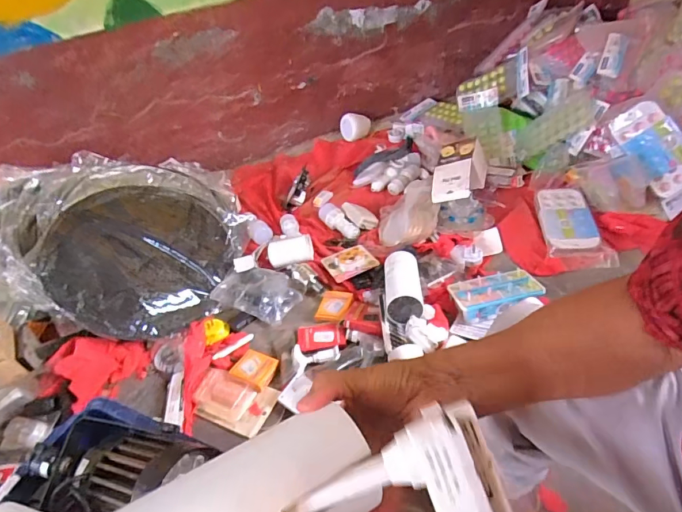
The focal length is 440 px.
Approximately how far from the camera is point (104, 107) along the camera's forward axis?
130.5 centimetres

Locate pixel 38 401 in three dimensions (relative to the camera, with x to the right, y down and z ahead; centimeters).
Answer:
(-64.2, 31.0, 94.0)

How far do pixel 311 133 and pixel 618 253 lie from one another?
1074 millimetres

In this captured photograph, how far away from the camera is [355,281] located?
1.09 meters

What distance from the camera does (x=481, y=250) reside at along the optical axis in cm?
110.3

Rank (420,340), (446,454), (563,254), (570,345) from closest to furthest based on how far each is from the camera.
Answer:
(446,454), (570,345), (420,340), (563,254)

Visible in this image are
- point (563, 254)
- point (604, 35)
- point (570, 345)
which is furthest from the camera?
point (604, 35)

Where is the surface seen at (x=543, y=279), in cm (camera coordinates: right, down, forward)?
(49.0, 5.8, 104.1)

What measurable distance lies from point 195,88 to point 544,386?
1.36m

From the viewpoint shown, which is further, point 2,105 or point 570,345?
point 2,105

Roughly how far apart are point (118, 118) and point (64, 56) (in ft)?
0.65

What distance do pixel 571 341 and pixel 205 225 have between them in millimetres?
1033

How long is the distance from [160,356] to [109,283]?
0.663ft

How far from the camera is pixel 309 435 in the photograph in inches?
10.84

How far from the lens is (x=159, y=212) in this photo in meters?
1.17

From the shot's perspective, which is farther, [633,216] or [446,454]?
[633,216]

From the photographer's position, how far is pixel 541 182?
1297mm

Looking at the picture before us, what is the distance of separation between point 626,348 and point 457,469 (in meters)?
0.19

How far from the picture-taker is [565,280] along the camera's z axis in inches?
40.72

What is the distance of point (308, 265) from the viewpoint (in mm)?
1112

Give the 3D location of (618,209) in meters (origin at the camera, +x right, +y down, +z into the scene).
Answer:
(0.756, -0.125, 1.165)

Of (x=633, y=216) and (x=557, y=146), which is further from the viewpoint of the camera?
(x=557, y=146)

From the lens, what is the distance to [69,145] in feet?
4.49
